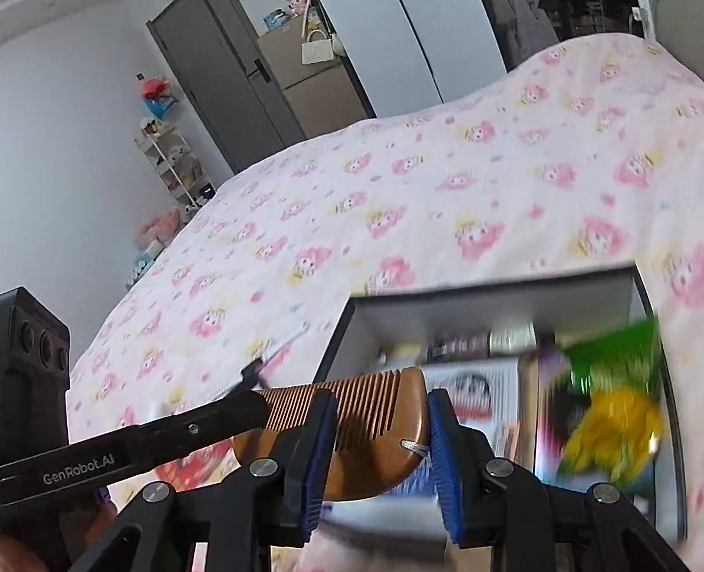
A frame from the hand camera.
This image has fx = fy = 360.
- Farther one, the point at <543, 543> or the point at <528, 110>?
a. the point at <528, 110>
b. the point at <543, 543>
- a. the point at <528, 110>
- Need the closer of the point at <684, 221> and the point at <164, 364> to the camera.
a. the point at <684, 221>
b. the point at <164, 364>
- a. the point at <684, 221>
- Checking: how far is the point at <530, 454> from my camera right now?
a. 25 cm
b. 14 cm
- a. 25 cm
